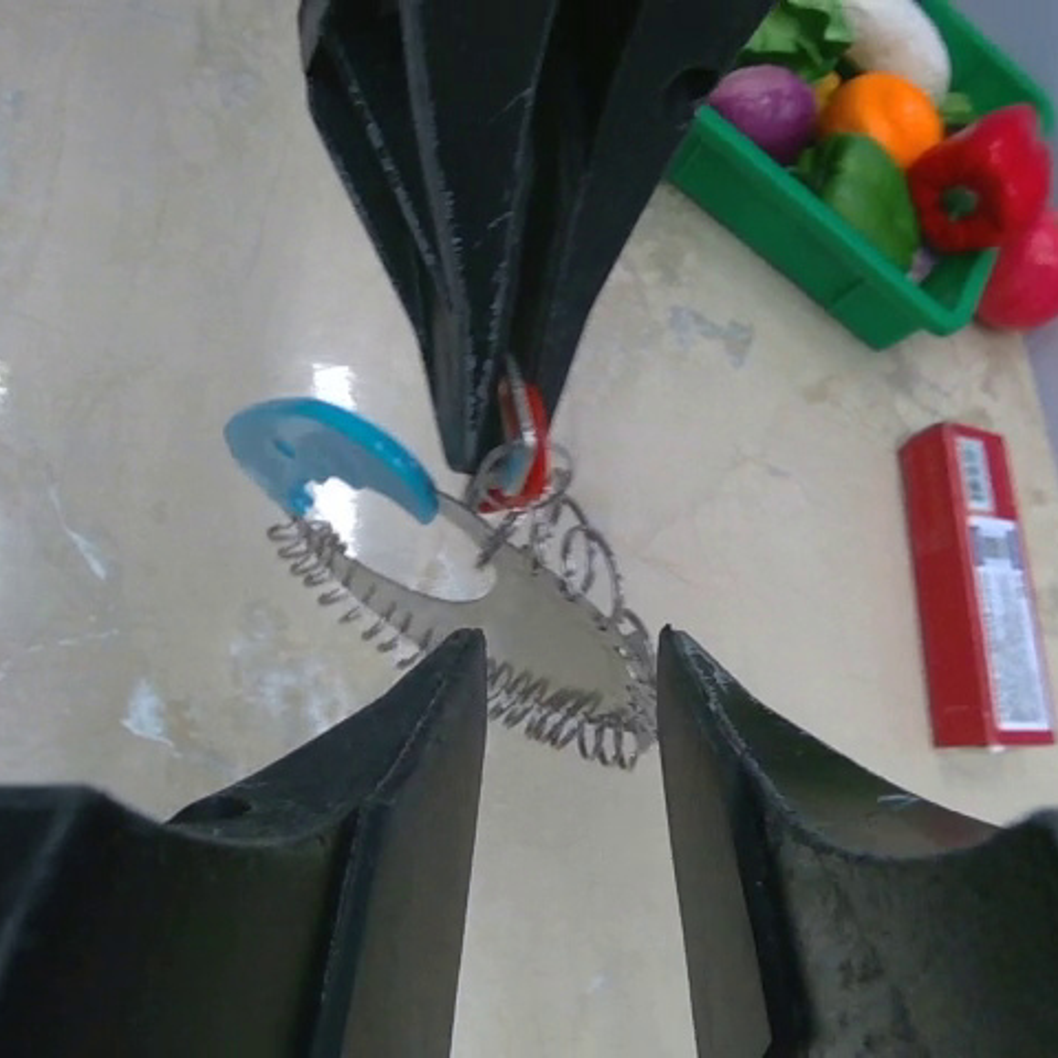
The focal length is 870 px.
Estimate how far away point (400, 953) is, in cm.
8.0
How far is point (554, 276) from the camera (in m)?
0.14
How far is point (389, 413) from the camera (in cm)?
42.3
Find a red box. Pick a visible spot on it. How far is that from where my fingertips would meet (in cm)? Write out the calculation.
Where the fingertips would meet: pixel (569, 646), depth ≈ 14.9 cm
Red box: pixel (984, 655), depth ≈ 46.9 cm
Forward = object depth - fingertip depth = 46.9 - 14.9 = 32.0 cm
Right of the fingertips ≈ 22.3 cm
Down from the fingertips ≈ 4.4 cm
Straight-line distance = sqrt(forward^2 + right^2 + down^2) = sqrt(32.0^2 + 22.3^2 + 4.4^2) = 39.3 cm
